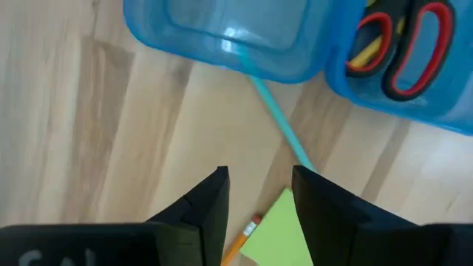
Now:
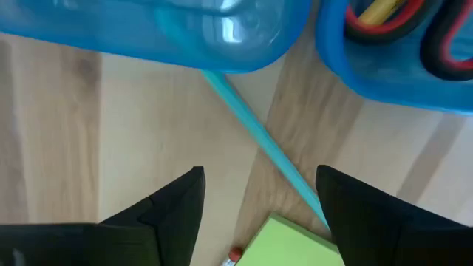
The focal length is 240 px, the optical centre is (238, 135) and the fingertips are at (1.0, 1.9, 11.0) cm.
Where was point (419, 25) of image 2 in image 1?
[381, 69]
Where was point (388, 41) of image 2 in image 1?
[365, 76]
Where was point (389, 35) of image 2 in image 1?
[364, 72]
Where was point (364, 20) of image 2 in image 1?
[352, 64]
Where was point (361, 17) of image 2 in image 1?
[350, 62]
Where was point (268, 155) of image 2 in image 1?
[289, 141]
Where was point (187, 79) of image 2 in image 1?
[243, 87]
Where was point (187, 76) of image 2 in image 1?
[244, 86]
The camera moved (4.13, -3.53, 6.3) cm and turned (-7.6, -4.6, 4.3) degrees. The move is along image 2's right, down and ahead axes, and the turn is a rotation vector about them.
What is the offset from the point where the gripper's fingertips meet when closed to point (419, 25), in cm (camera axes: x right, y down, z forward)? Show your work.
In image 1: (381, 69)
Lens distortion: small
Corrected for the turn = (381, 69) rotated by (7.6, 4.6, -4.3) degrees = (410, 16)
Shift in x = 410 - 419 = -9 px, too small to triangulate
Estimated depth: about 9.5 cm
Right of the camera = (x - centre x) * depth / focal length = (419 - 238) * 9.5 / 240 = 7.2 cm
Down from the camera = (y - centre y) * depth / focal length = (25 - 135) * 9.5 / 240 = -4.4 cm
From the fingertips = (right, down, depth) - fingertips = (7.2, -4.4, 9.5) - (1.0, 1.9, 11.0) = (6.2, -6.3, -1.5) cm
Between the fingers? no
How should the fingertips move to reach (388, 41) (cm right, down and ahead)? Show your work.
In image 1: (365, 76)
Lens distortion: small, but the shift is too small to rely on once the turn is undone
Estimated depth: about 9.3 cm
Right of the camera = (x - centre x) * depth / focal length = (388 - 238) * 9.3 / 240 = 5.8 cm
Down from the camera = (y - centre y) * depth / focal length = (41 - 135) * 9.3 / 240 = -3.6 cm
From the fingertips = (right, down, depth) - fingertips = (5.8, -3.6, 9.3) - (1.0, 1.9, 11.0) = (4.8, -5.5, -1.7) cm
Between the fingers? no
